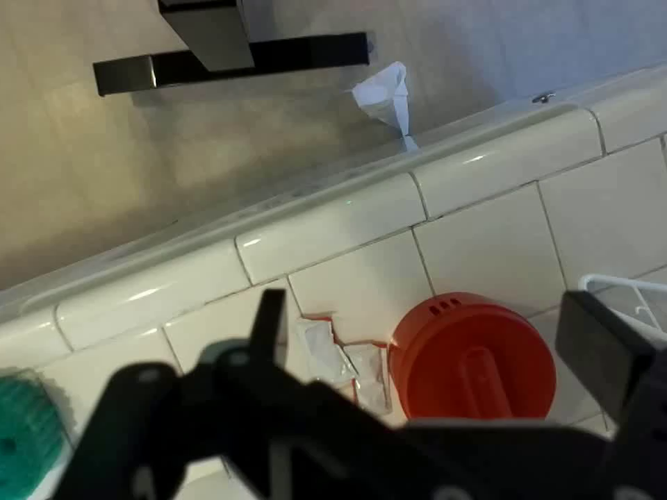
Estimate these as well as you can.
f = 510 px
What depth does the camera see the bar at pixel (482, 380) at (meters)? 0.374 m
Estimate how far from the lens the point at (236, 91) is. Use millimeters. 1233 mm
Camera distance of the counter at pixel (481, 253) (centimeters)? 43.2 cm
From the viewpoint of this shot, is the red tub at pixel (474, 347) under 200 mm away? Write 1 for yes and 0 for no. 0
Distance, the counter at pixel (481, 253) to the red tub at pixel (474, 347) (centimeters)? 9.3 cm
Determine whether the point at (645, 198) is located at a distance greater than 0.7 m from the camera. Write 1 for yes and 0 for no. 0
